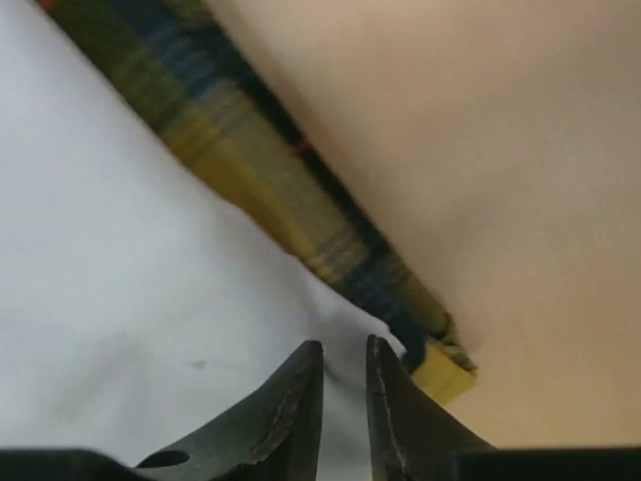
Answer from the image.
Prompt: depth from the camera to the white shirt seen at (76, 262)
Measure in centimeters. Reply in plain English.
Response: From the viewpoint of this photo, the white shirt seen at (76, 262) is 16.0 centimetres away.

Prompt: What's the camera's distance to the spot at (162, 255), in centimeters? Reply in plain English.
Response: From the lens, the spot at (162, 255) is about 15.8 centimetres away.

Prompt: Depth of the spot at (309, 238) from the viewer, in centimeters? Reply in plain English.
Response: The range from the camera to the spot at (309, 238) is 14.7 centimetres.

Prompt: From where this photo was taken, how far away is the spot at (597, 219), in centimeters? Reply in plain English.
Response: The range from the camera to the spot at (597, 219) is 16.7 centimetres.

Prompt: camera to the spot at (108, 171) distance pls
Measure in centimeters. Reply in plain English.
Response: The range from the camera to the spot at (108, 171) is 15.1 centimetres.

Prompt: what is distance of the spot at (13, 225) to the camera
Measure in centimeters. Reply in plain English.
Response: Judging by eye, the spot at (13, 225) is 15.7 centimetres from the camera.

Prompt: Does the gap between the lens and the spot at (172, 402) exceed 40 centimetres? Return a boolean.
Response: false

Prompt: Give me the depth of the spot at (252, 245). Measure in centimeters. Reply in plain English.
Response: The spot at (252, 245) sits 15.4 centimetres from the camera.

